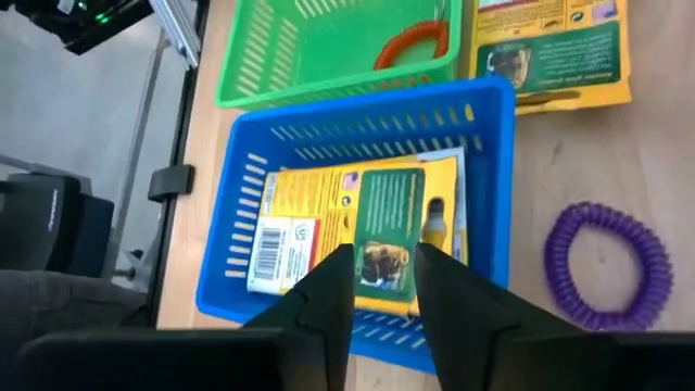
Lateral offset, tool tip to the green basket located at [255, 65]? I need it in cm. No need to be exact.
left: 8 centimeters

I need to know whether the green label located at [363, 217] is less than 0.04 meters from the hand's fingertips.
no

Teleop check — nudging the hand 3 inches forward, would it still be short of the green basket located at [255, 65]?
yes

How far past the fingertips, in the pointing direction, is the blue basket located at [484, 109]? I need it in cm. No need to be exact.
6 centimeters

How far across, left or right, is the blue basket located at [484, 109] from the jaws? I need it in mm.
right: 47 millimeters

